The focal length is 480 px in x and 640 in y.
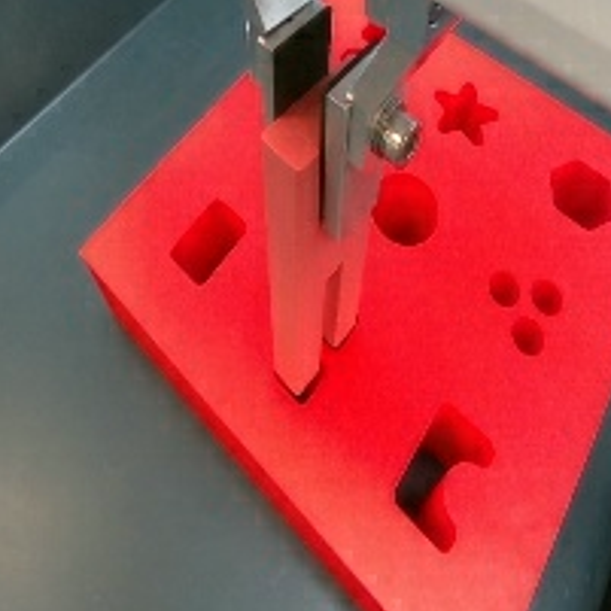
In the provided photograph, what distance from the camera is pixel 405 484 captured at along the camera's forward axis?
0.789 feet

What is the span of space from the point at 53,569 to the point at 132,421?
62 millimetres

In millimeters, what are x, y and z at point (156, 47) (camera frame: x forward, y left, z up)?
(360, 116, 151)

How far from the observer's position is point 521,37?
6.7 cm

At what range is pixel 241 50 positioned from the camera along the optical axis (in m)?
0.359

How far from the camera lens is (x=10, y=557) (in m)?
0.225

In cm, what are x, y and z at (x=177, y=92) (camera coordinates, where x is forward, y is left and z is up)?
(34.1, 9.4, 11.7)

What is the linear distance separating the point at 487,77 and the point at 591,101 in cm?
12.0

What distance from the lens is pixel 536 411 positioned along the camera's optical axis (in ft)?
0.671

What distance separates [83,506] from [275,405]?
0.110 m

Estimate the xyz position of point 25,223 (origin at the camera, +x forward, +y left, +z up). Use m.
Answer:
(0.297, 0.179, 0.040)

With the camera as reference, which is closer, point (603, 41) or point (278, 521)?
point (603, 41)

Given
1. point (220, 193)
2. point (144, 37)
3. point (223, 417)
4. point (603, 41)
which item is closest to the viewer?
point (603, 41)

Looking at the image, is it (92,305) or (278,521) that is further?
(92,305)

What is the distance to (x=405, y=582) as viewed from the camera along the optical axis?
0.180 metres

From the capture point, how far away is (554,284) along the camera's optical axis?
228mm

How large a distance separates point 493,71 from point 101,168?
255 millimetres

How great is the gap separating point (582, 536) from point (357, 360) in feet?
0.427

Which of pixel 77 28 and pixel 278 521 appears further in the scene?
pixel 77 28

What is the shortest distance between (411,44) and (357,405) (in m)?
0.130

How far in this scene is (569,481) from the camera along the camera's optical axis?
0.637 feet

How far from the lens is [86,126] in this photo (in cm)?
32.8

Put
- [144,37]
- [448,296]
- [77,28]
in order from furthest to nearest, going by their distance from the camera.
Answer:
[144,37] > [77,28] > [448,296]
